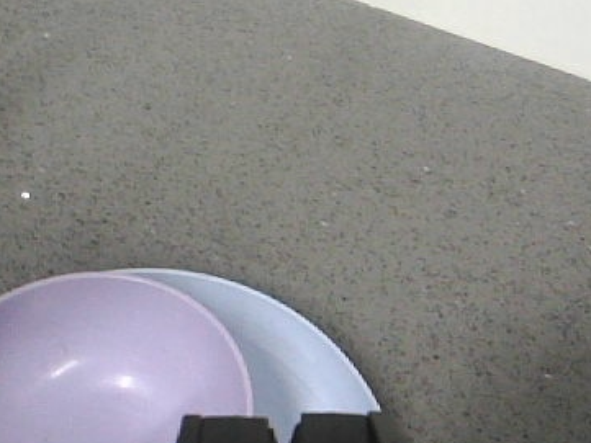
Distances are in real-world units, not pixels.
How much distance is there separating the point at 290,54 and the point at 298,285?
0.20m

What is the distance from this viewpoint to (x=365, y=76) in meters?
0.57

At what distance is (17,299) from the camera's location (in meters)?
0.35

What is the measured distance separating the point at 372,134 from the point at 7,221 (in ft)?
0.76

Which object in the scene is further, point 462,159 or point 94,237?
point 462,159

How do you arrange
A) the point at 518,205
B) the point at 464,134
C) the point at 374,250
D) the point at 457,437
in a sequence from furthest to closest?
the point at 464,134
the point at 518,205
the point at 374,250
the point at 457,437

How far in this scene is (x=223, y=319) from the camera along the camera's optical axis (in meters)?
0.39

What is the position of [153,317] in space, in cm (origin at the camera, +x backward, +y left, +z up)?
(-36.0, 6.4, -4.3)

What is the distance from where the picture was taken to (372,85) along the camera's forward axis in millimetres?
560

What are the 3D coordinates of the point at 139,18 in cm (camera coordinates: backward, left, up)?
(-58.3, 11.0, 14.5)

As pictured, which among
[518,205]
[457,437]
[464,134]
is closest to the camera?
[457,437]

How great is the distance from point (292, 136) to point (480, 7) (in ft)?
0.58

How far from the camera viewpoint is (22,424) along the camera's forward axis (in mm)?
351

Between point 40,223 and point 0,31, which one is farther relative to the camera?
point 0,31

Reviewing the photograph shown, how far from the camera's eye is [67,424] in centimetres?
35.6

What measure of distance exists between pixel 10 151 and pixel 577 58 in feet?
1.27

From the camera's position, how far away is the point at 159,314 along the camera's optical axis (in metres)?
0.36

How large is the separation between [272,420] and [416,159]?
8.47 inches

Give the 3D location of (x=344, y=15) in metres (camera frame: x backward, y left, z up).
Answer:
(-0.611, -0.037, 0.153)

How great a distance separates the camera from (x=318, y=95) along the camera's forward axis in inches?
21.57

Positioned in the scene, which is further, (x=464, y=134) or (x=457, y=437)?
(x=464, y=134)

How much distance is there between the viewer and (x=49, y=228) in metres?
0.45

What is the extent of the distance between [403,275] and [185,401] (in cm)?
15.1
